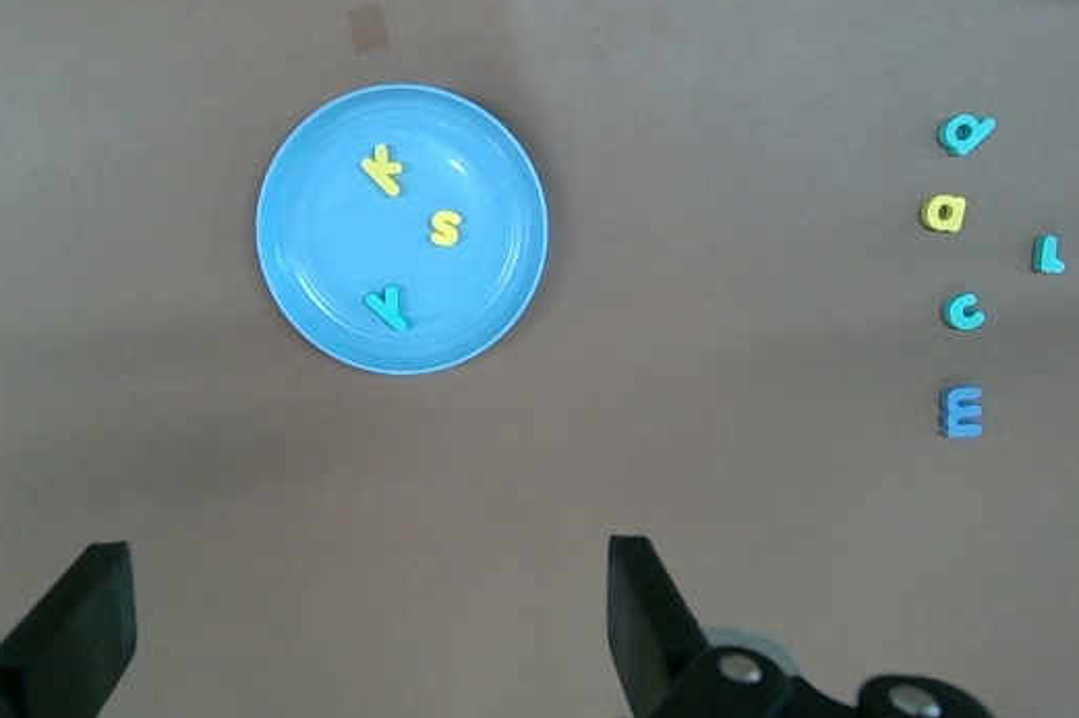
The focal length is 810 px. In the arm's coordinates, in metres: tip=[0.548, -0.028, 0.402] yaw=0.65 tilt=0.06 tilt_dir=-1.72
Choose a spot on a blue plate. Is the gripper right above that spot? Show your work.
Blue plate: pixel (406, 267)
Going straight down, the gripper lands at: (434, 266)
Error right in the image ≈ -0.018 m
Error up in the image ≈ -0.001 m
Image right, in the arm's axes = (cos(yaw), sin(yaw)) = (cos(0.65), sin(0.65)) = (0.796, 0.605)
Image up, in the arm's axes = (-sin(yaw), cos(yaw)) = (-0.605, 0.796)
Move = error right × image right + error up × image up = -0.018 × (0.796, 0.605) + (-0.001) × (-0.605, 0.796) = (-0.014, -0.012) m
New position = tip + move = (0.548, -0.028) + (-0.014, -0.012) = (0.534, -0.040) m
Length of the move = √((-0.014)² + (-0.012)²) = 0.018 m
Lined up (within 0.02 m)? 0.018 < 0.02, so yes
